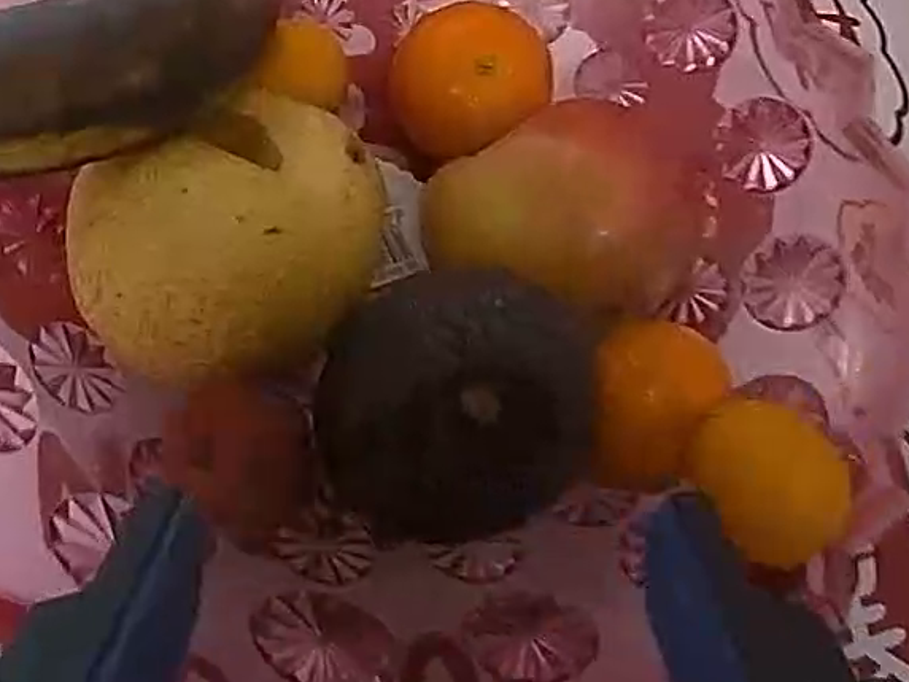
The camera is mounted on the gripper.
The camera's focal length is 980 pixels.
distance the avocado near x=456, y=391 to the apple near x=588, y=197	0.074 m.
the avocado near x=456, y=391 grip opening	0.054 m.
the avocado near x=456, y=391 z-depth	0.160 m.
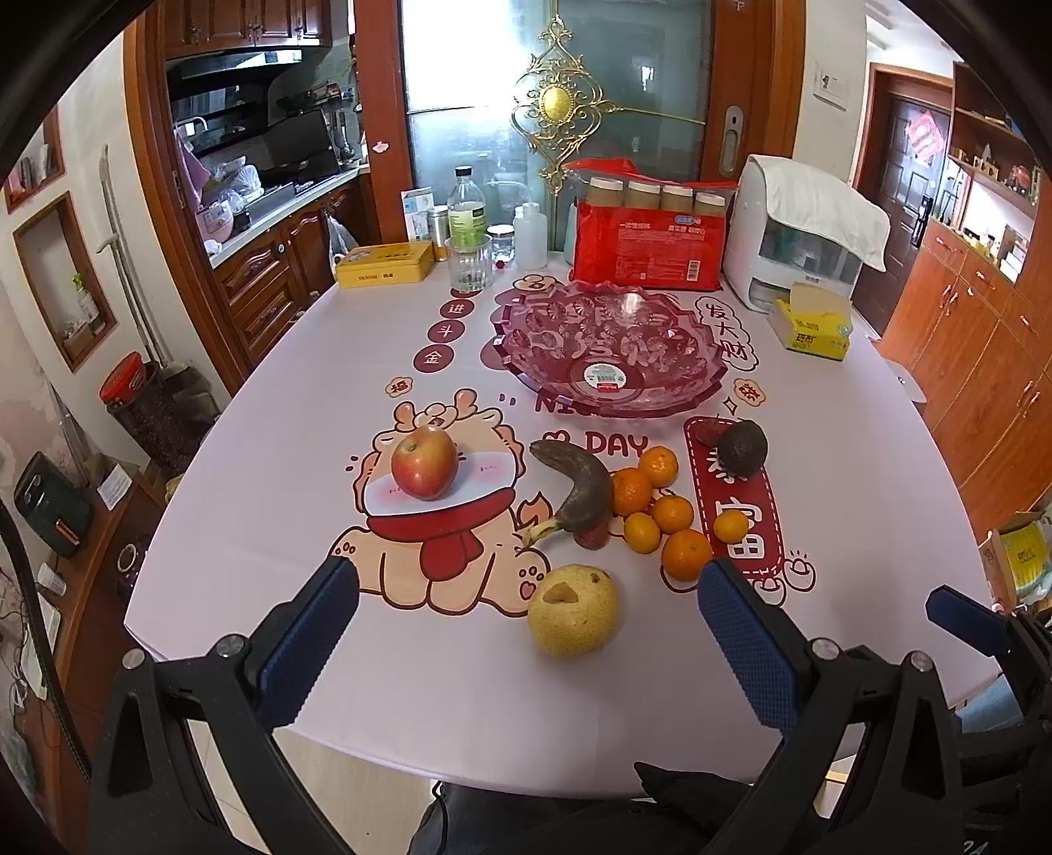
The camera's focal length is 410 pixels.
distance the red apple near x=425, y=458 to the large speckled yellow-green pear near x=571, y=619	0.190 m.
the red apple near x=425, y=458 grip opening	0.061 m.
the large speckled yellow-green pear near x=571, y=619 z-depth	0.258 m.
